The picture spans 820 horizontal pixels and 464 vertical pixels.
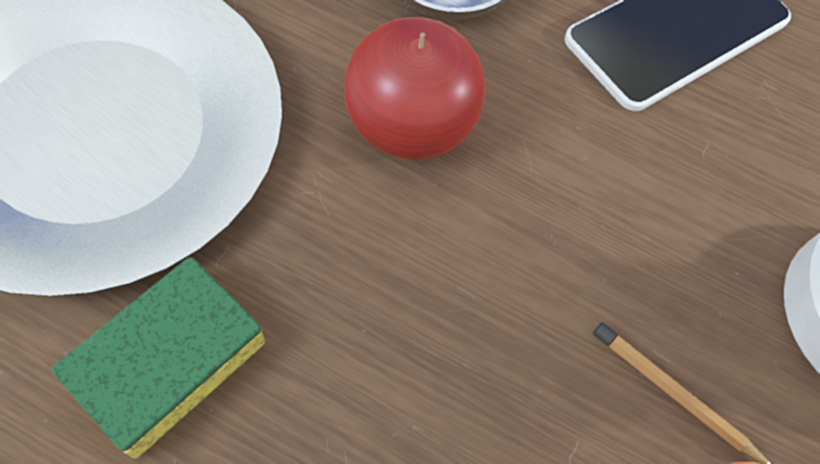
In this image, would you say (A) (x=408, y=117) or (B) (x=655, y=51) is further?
(B) (x=655, y=51)

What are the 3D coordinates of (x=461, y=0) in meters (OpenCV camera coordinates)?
(0.036, -0.161, 0.519)

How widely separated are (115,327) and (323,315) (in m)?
0.108

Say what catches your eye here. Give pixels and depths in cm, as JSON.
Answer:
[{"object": "pencil", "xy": [678, 391], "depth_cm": 40.4}, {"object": "phone", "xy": [667, 42], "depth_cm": 51.3}]

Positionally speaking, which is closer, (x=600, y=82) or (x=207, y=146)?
(x=207, y=146)

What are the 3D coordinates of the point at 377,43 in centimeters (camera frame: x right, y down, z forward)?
(-1.8, -10.4, 41.3)

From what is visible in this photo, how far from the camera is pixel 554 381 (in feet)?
1.344

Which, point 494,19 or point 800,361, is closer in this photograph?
point 800,361

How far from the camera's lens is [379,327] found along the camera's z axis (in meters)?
0.415

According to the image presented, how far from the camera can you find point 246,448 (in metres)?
0.381

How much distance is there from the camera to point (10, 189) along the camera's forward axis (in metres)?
0.429

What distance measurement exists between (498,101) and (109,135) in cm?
24.4

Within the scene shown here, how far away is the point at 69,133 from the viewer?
0.448 meters

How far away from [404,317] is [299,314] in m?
0.059

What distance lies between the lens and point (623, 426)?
40.2 centimetres

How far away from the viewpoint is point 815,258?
0.420m

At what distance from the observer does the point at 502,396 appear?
1.324 ft

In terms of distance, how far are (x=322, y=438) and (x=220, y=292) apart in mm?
92
